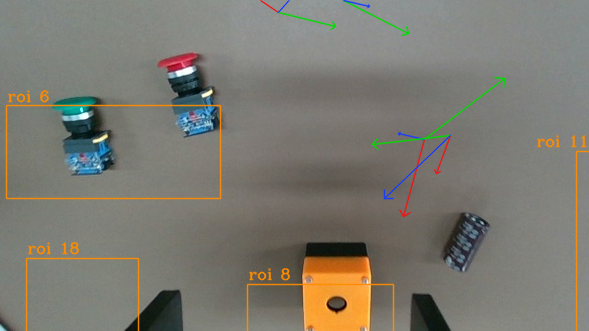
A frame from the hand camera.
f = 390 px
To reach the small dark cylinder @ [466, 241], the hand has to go right.
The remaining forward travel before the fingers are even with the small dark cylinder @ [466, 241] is 26.5 centimeters.
